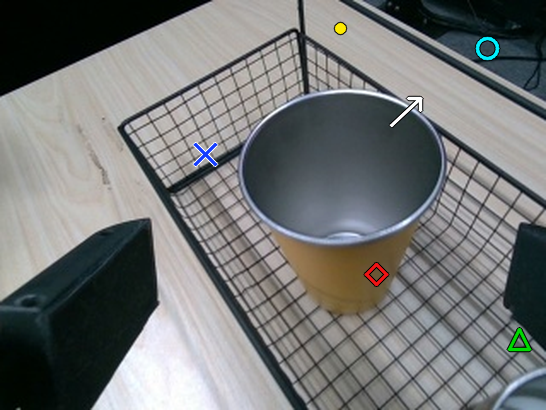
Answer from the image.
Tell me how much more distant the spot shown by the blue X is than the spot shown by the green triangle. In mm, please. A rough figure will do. 118 mm
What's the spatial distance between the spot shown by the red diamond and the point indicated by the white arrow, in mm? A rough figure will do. 220 mm
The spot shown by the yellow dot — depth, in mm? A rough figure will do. 394 mm
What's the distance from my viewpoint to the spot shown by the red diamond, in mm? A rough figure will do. 165 mm
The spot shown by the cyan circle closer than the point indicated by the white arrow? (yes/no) no
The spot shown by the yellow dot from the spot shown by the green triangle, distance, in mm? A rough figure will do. 335 mm
